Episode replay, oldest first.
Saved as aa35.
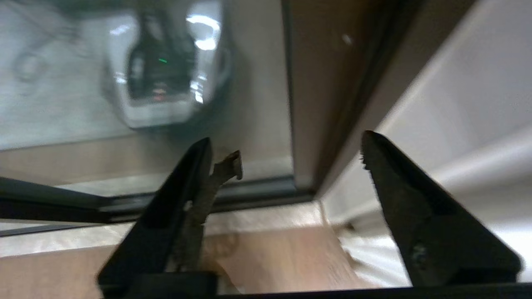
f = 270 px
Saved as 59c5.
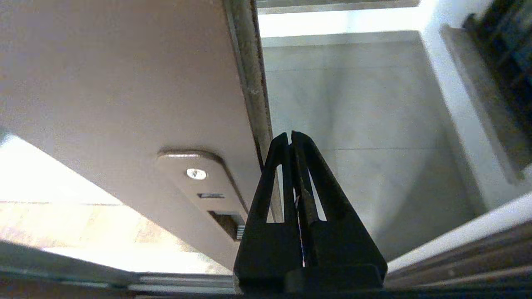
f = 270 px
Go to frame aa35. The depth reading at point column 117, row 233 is 140 centimeters.
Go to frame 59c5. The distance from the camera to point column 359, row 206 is 116 centimeters.
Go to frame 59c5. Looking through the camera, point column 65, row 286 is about 74 centimeters away.
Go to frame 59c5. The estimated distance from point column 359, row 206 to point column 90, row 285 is 102 centimeters.
